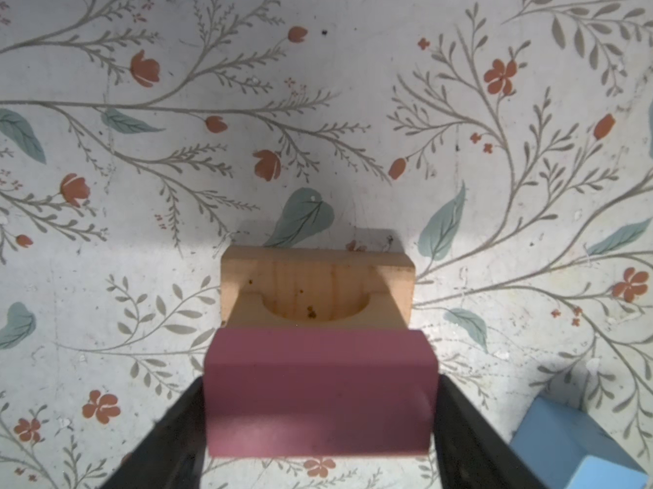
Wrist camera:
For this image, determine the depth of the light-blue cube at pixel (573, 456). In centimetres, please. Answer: Approx. 13 centimetres
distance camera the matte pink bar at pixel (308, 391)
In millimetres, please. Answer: Approx. 85 millimetres
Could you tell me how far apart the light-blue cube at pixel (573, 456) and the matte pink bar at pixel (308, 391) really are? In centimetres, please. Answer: Approx. 12 centimetres
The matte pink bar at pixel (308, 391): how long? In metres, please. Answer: Approx. 0.06 metres
